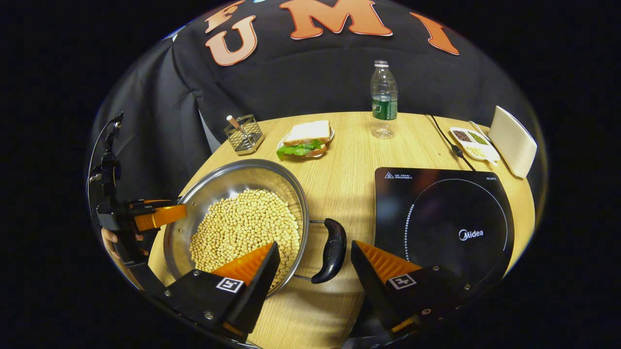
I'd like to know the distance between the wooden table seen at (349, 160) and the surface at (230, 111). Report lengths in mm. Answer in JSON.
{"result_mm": 734}
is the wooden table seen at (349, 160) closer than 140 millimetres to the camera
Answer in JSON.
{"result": false}
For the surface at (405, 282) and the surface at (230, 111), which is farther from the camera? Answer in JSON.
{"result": "surface at (230, 111)"}
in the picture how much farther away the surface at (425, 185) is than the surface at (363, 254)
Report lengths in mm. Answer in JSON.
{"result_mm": 74}
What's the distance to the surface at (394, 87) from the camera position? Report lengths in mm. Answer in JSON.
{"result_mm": 235}
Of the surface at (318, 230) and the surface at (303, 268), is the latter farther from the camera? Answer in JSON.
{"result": false}
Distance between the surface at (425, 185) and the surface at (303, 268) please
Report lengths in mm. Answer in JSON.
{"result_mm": 220}
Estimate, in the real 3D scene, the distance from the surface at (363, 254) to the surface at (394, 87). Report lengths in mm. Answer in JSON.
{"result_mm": 360}
